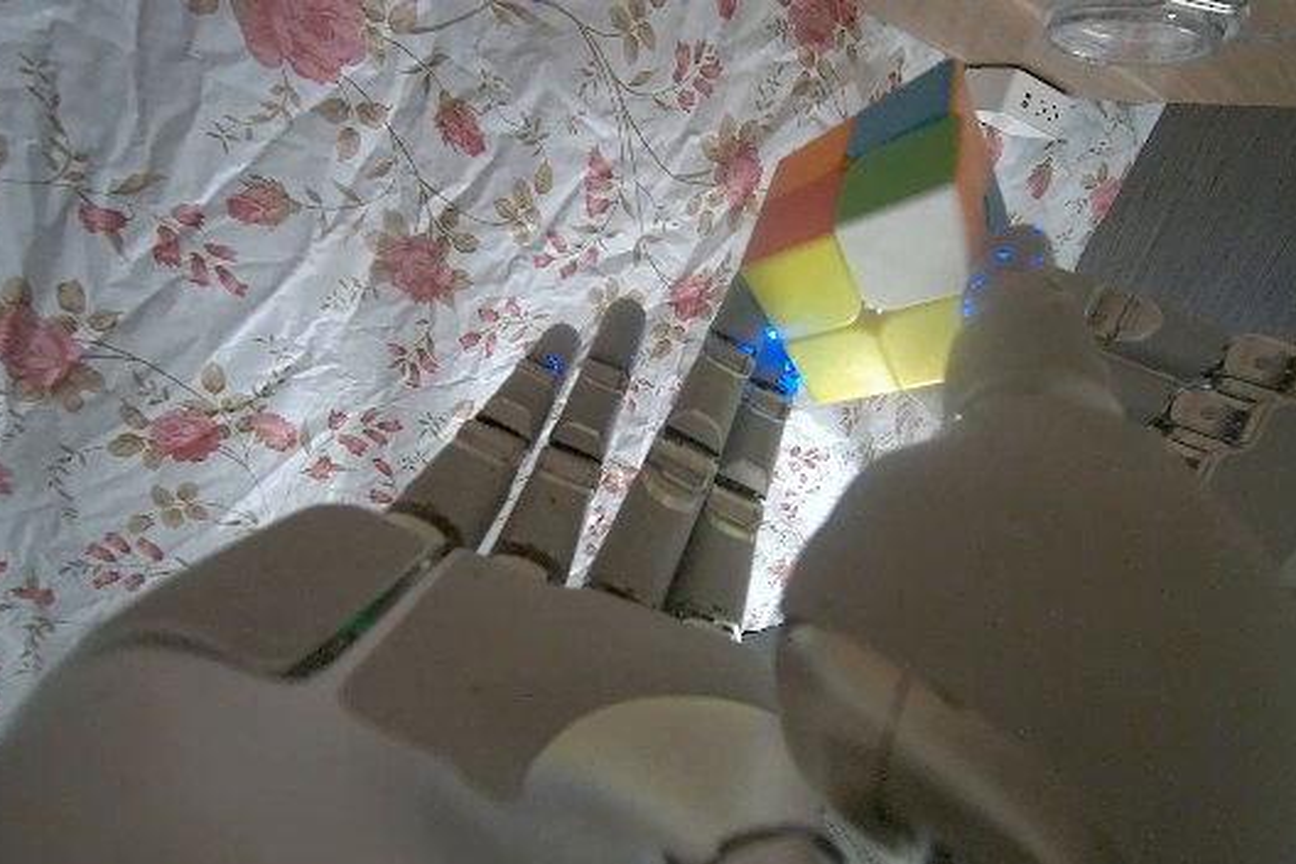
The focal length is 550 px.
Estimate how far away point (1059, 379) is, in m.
0.079
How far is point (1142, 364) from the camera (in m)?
0.202
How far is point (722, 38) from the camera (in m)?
0.519
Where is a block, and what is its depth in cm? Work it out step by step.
Location: (838, 357)
Endpoints: (803, 376), (882, 354)
Size in the image = √((882 - 803)² + (376 - 354)²) = 82 px
True size ≈ 2.0 cm
Depth = focal length · true size / size in the image = 550 · 2.0 / 82 = 13.4 cm
